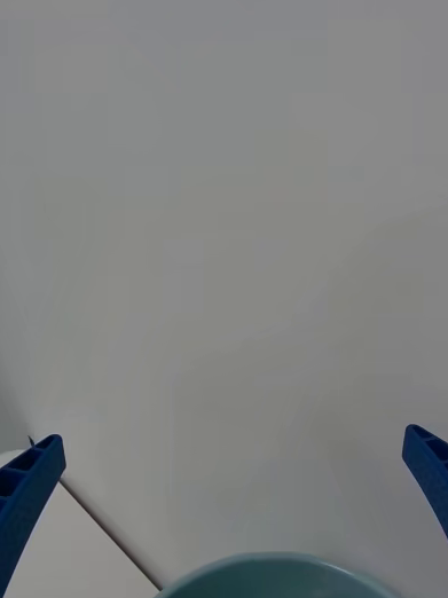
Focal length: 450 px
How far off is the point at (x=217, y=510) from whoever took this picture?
It's roughly 34.9 cm from the lens.
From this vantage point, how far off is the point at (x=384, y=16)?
That's 16.5 cm.
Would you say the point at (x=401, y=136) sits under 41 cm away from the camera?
yes
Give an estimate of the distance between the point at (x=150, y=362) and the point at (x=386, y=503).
Looks like 20.9 cm.
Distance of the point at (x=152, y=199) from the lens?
It's roughly 30.3 cm from the lens.
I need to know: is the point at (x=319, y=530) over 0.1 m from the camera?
yes
